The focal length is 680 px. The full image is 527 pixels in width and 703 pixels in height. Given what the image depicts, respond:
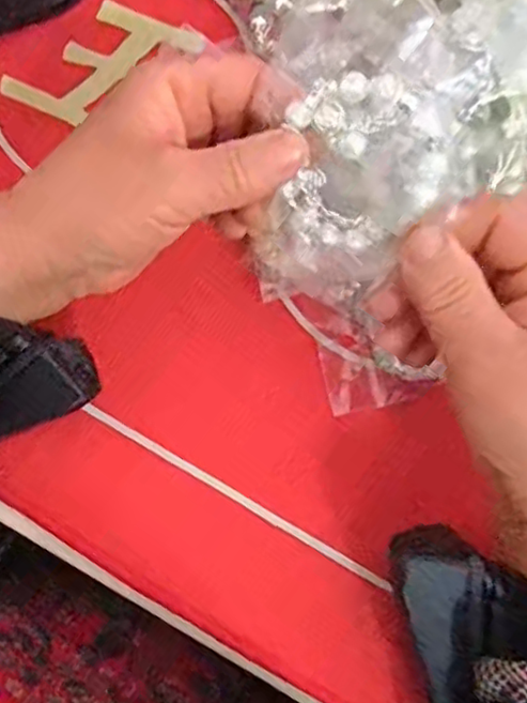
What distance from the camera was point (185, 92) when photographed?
0.24 metres

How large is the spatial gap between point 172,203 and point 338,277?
103 mm

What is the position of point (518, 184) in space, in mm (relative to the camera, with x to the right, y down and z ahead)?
(110, -73, 325)

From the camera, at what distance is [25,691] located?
23.7 cm

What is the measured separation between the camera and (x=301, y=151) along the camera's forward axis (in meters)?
0.25

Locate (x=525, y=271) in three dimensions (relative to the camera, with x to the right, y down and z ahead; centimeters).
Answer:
(8.6, -2.6, 24.6)

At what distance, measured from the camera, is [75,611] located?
0.31 metres

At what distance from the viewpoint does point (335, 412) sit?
32.1 centimetres

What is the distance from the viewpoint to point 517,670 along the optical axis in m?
0.23

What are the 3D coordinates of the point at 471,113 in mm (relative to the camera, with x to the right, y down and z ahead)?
(88, -103, 318)

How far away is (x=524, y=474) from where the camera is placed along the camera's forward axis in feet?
0.80

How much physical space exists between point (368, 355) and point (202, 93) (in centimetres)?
14.6

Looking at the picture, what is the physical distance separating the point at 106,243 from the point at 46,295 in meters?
0.04

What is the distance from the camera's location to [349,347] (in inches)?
13.04

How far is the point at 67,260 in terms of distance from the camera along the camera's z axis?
0.24 meters
